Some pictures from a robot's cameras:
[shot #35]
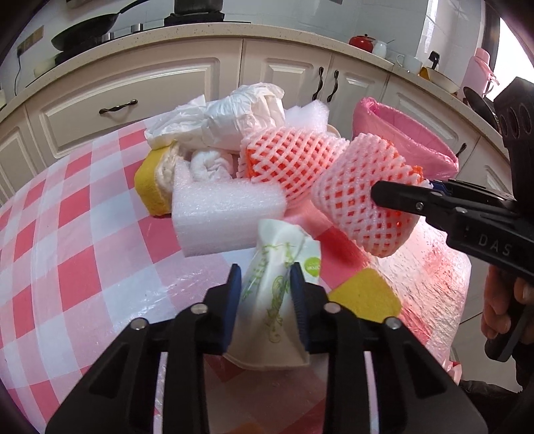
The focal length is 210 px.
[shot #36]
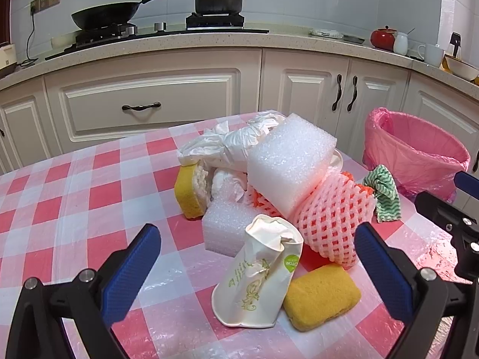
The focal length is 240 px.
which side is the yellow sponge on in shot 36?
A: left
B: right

B: right

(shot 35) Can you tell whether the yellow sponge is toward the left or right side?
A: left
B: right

A: left

